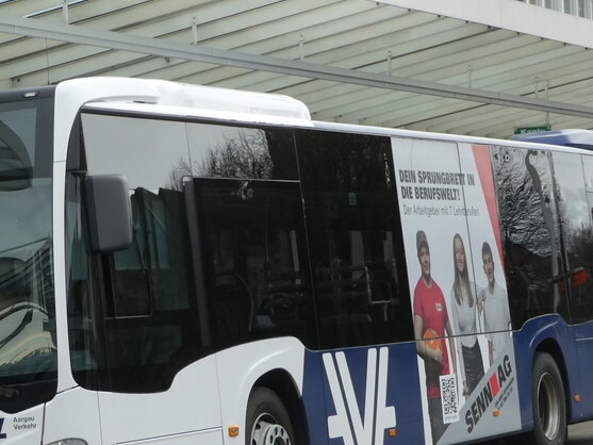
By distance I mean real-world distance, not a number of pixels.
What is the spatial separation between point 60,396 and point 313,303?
9.57 ft

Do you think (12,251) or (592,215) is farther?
(592,215)

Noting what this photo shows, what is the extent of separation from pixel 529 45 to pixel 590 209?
22.8 ft

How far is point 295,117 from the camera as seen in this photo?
12627 mm

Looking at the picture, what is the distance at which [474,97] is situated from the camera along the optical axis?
954 inches

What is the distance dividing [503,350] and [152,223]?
522 cm

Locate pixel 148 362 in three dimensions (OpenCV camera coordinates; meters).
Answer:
(-0.87, 0.82, 10.28)

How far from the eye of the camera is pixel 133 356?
10167 millimetres

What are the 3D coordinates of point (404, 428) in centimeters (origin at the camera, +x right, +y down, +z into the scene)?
(79, 152, 1308)

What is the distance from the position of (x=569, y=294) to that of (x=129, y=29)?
250 inches

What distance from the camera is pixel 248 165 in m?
11.7

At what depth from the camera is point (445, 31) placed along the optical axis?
73.3 feet

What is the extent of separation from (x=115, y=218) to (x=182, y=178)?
1.30 m

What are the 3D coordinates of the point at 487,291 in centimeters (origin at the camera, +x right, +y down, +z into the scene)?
(159, 57, 1484)

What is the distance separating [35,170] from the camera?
9928 mm

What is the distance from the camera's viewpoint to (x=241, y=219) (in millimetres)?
11463

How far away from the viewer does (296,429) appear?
11.8 metres

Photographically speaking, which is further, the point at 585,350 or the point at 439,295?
the point at 585,350

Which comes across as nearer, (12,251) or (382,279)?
(12,251)

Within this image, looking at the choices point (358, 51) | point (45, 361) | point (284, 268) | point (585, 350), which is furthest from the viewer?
point (358, 51)

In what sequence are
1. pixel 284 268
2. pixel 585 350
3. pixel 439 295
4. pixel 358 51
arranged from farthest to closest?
pixel 358 51 > pixel 585 350 > pixel 439 295 > pixel 284 268

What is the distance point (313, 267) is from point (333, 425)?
1.09 meters

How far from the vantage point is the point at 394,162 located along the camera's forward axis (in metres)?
13.7
